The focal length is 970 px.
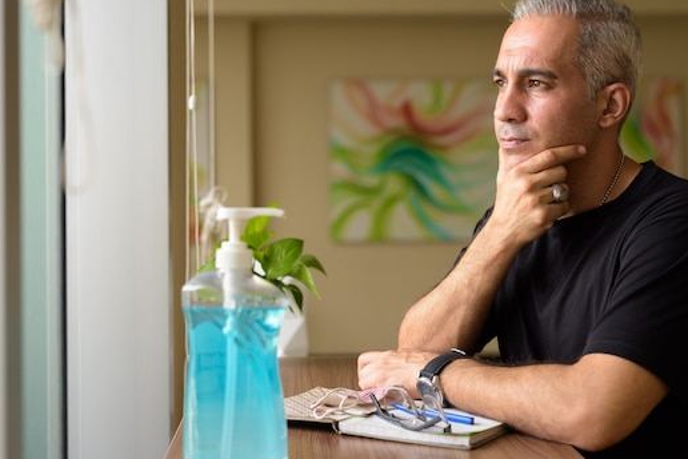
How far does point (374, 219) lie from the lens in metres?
6.19

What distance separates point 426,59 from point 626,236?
4.74m

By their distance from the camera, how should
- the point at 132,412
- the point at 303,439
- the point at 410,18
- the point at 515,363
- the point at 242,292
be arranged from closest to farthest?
1. the point at 242,292
2. the point at 303,439
3. the point at 515,363
4. the point at 132,412
5. the point at 410,18

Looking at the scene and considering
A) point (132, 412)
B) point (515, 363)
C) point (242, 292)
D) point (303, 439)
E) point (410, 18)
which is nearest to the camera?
point (242, 292)

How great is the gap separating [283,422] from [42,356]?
2.55ft

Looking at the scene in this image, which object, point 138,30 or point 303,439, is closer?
point 303,439

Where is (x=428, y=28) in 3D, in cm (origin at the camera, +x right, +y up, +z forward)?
(54, 129, 620)

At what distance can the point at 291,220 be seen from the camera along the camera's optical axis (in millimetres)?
6186

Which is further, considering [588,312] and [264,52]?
[264,52]

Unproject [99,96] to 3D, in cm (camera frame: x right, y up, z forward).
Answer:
(-51, 28, 202)

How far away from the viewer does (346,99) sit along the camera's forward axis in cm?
618

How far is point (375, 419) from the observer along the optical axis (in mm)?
1321

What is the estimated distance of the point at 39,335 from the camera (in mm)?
1649

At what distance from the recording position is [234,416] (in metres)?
1.00

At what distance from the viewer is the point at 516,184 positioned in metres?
1.71

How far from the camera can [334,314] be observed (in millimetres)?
6206

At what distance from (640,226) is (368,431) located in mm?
595

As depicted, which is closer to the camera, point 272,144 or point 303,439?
point 303,439

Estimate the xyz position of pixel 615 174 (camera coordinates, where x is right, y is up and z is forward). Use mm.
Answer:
(490, 100, 1737)

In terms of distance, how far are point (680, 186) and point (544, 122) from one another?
0.87ft

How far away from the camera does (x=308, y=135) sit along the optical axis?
244 inches

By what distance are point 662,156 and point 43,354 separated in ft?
17.4

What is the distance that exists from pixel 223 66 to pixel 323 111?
69 centimetres
